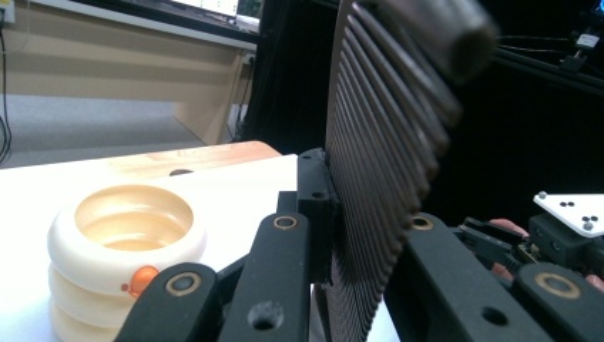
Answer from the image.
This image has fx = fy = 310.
Question: Give me the range from the camera to pixel (363, 299).
Answer: 7.2 cm.

Question: What's the distance to pixel (321, 64) from the camera position?
Answer: 142.8 cm.

Question: Is pixel (210, 36) less than 300 cm out from the lens?
Answer: Yes.

